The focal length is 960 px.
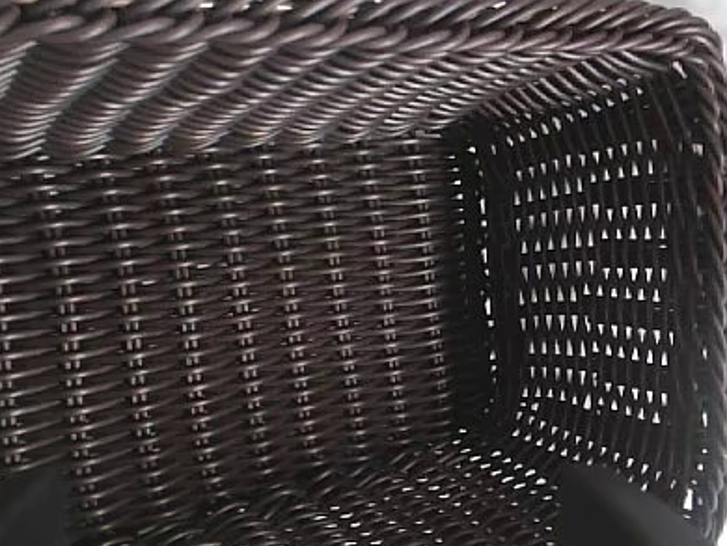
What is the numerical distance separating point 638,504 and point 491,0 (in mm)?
161

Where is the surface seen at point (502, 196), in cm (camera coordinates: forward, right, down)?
(35.8, 5.1, -2.8)

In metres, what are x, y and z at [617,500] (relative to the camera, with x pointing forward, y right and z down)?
(0.110, 0.029, 0.026)

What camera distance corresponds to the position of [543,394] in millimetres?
360

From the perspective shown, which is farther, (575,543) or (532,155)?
(532,155)

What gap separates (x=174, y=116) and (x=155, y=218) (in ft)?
0.15

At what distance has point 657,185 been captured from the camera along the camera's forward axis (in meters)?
0.32

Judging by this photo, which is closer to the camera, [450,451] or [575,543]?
[575,543]

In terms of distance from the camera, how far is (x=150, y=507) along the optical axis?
0.949 ft

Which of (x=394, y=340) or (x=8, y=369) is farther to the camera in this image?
(x=394, y=340)

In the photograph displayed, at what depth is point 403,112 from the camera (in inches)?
12.10

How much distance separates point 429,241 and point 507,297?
1.53 inches

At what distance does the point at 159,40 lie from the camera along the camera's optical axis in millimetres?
192

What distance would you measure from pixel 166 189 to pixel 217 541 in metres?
0.11

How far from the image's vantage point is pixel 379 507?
0.32 meters

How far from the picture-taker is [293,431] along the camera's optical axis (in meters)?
0.32

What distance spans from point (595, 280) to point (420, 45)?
0.14 m

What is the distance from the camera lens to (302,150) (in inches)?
12.59

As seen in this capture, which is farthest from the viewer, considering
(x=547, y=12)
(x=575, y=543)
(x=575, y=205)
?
(x=575, y=205)

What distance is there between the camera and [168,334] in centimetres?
29.1

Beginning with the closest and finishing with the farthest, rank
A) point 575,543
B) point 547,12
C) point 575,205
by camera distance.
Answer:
point 575,543, point 547,12, point 575,205

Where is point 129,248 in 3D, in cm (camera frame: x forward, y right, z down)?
(28.3, -6.9, -0.7)
